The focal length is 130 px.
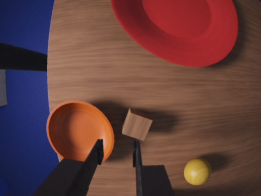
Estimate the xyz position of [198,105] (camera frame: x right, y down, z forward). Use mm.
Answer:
(94, 10, 170)

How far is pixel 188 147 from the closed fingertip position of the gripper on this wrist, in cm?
12.7

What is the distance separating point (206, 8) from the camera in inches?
5.78

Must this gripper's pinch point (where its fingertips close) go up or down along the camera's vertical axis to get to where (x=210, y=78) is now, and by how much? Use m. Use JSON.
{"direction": "up", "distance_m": 0.068}

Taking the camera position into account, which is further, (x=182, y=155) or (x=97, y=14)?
(x=182, y=155)

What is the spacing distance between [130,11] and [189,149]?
0.208m

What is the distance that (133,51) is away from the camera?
0.519 ft

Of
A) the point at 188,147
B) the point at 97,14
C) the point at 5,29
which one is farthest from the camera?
the point at 5,29

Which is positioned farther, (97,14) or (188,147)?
(188,147)

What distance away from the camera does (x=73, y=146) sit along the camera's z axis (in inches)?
6.61

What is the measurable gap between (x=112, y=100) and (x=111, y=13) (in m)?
0.116

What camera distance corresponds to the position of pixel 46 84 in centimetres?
104.4

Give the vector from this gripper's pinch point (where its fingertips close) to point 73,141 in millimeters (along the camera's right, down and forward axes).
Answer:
(-68, 18, 64)

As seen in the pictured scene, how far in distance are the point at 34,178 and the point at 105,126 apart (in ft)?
6.128

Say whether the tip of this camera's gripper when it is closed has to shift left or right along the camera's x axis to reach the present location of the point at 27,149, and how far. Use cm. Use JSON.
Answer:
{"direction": "left", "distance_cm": 115.1}

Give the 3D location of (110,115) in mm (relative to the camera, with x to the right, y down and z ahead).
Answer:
(-26, 23, 169)

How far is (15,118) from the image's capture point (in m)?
1.078

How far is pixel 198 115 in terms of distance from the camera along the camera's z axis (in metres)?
0.172

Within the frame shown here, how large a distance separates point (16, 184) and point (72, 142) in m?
2.356

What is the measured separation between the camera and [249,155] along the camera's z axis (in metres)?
0.191

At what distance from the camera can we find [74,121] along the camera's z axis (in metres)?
0.164

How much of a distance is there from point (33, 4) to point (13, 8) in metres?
0.340

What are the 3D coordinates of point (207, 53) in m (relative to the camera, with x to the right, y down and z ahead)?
(0.098, -0.057, 0.144)

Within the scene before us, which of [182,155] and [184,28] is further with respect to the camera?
[182,155]

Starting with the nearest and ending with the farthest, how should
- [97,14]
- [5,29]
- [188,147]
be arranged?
[97,14], [188,147], [5,29]

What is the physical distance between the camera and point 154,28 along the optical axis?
14.8 cm
